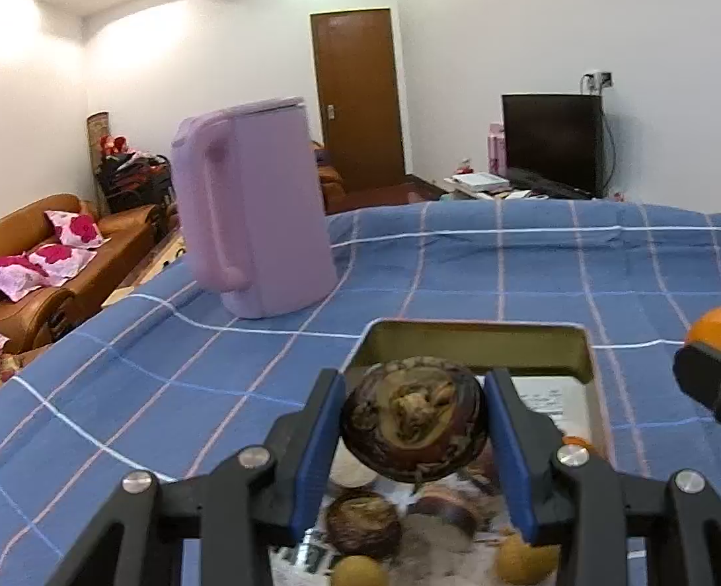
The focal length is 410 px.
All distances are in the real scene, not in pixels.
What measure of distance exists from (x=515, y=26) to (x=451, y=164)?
5.004 feet

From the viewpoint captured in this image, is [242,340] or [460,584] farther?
[242,340]

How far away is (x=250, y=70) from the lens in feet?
11.904

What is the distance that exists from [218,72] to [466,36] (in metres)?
2.575

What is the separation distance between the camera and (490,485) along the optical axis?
177 millimetres

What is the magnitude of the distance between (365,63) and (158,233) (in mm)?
2701

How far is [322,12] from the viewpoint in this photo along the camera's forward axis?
3512 millimetres

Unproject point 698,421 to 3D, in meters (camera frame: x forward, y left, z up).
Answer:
(0.182, -0.213, -0.087)

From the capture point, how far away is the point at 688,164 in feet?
3.364

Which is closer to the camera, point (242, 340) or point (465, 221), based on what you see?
point (242, 340)

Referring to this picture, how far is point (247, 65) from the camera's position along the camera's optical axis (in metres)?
3.607

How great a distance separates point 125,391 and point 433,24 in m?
3.590

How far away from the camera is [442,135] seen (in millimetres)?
3321

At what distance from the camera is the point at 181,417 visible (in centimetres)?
27.7

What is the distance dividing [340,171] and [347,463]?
4304 mm

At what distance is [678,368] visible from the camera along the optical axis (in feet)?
0.321

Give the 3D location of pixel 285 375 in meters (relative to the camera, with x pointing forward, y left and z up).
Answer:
(0.310, 0.060, -0.064)

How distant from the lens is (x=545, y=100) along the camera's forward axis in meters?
1.566

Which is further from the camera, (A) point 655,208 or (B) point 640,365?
(A) point 655,208

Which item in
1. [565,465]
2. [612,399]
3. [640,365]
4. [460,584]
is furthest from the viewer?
[640,365]

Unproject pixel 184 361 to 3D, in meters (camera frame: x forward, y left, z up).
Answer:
(0.346, 0.164, -0.063)

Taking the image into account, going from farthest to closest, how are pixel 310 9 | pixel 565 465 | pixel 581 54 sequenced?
pixel 310 9, pixel 581 54, pixel 565 465

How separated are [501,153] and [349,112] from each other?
235.4 centimetres
